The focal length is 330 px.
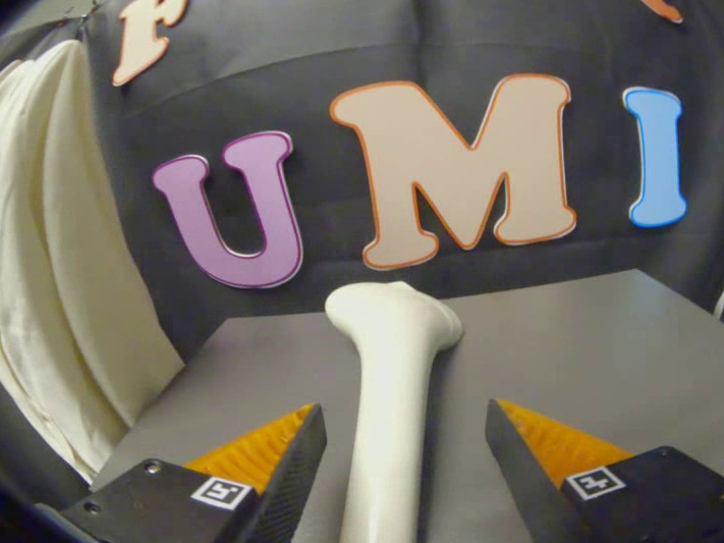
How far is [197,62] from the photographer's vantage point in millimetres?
389

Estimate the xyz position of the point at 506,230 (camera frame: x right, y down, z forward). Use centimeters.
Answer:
(20.5, -6.7, 43.4)

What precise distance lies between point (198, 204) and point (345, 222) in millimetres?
266

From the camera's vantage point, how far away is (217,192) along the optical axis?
0.485 m

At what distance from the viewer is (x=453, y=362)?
0.898 feet

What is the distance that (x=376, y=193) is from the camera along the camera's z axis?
44.1 cm

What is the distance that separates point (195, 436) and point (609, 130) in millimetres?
665

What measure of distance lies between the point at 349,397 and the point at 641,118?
602mm

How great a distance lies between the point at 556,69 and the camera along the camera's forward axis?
321mm

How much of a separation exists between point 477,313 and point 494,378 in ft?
0.380

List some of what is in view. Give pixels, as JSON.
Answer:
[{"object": "grey table", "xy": [615, 360]}, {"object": "garment steamer", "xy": [391, 421]}, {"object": "cream garment", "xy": [44, 258]}]

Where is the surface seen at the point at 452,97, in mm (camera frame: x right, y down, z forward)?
(113, -270, 371)

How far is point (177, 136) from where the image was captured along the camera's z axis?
0.449 meters

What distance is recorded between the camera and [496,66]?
340 millimetres

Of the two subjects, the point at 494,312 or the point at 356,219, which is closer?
the point at 494,312

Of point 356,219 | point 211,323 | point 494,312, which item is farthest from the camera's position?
point 211,323

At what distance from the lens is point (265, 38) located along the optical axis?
1.194 ft

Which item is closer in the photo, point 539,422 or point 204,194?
point 539,422
